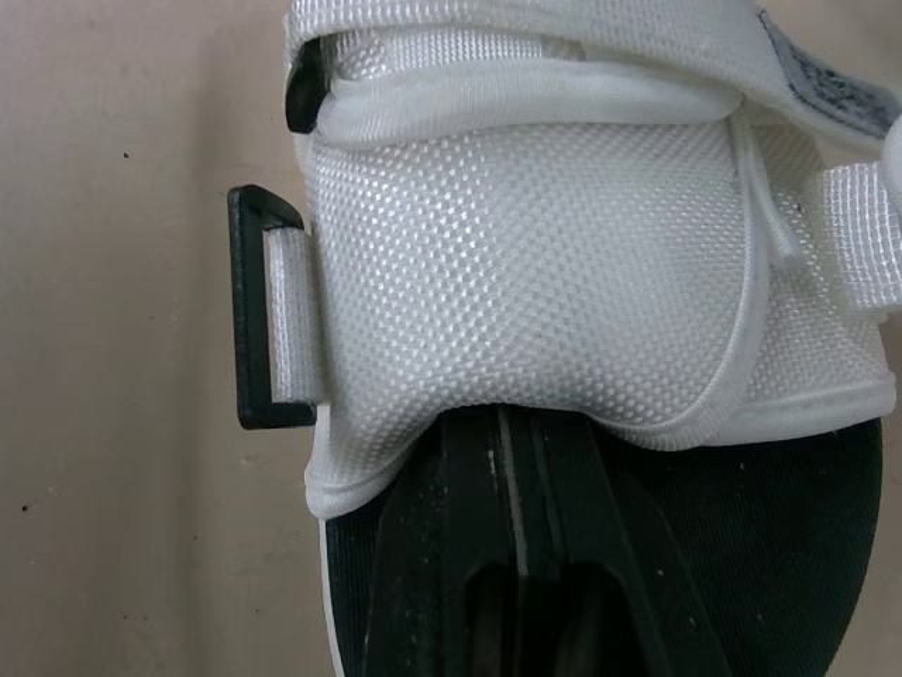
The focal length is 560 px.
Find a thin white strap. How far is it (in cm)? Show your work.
Location: (299, 381)
Endpoints: (290, 228), (299, 400)
Apparent size = √((299 − 290)² + (400 − 228)²) = 172 px
Real size ≈ 2.4 cm
Depth = focal length × real size / apparent size = 560 × 2.4 / 172 = 7.8 cm
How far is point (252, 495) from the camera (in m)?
0.103
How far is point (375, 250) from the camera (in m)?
0.073
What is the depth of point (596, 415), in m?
0.069
